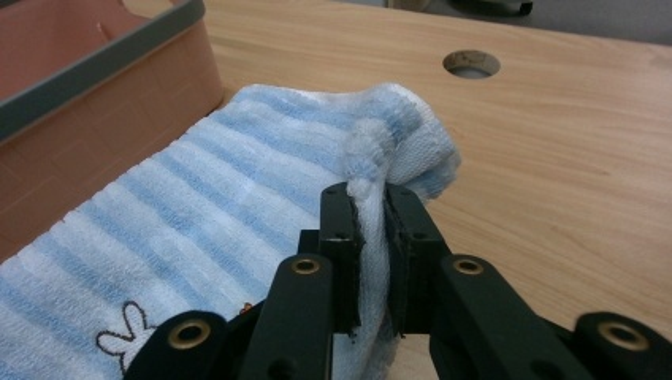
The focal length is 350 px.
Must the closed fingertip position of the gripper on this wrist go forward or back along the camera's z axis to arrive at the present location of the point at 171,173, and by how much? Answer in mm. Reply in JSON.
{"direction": "forward", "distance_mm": 41}

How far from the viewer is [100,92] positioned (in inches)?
8.00

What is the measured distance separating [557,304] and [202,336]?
17.4 centimetres

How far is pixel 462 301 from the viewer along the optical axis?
60 mm

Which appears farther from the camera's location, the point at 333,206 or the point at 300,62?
the point at 300,62

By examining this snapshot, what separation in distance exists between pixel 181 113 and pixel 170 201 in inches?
5.74

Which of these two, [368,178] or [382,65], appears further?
[382,65]

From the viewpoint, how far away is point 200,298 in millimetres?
116

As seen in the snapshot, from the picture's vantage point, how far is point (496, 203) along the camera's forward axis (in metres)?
0.208

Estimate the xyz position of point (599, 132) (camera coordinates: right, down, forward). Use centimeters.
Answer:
(18.6, -4.1, 23.9)

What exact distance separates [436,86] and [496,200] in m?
0.124

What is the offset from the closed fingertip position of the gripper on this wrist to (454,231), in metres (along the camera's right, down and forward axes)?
(0.060, 0.015, 0.085)

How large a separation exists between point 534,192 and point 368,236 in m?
0.167

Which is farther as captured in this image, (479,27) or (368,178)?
(479,27)

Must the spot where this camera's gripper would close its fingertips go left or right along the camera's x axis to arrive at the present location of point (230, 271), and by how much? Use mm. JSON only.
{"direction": "left", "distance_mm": 45}

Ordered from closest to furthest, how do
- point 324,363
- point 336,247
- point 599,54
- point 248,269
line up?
point 324,363 < point 336,247 < point 248,269 < point 599,54

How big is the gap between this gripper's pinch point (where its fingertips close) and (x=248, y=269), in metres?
0.044

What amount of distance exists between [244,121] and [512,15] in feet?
5.721

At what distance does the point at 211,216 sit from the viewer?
0.460 feet

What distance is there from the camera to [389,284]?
88 mm

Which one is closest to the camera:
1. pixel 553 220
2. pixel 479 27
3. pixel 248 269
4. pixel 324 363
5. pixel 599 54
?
pixel 324 363

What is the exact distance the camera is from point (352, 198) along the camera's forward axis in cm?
9.6

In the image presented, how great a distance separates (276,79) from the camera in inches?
12.51

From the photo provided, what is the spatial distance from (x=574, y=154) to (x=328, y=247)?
0.733 feet

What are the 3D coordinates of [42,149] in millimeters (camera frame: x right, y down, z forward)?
(-162, -23, 188)

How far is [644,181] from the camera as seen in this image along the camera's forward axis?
0.208 meters

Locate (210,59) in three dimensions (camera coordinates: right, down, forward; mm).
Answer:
(-98, -104, 270)
